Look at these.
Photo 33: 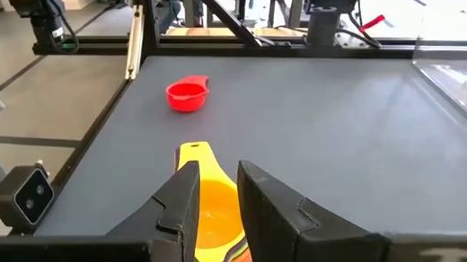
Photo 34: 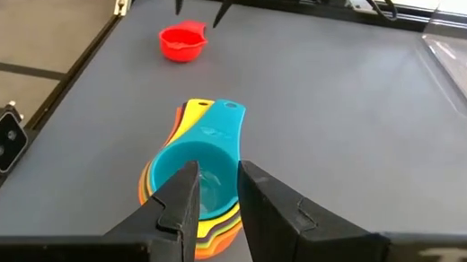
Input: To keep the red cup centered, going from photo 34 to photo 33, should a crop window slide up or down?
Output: Down
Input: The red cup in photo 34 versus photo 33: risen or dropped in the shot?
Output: Risen
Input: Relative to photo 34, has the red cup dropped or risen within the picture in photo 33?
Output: Dropped
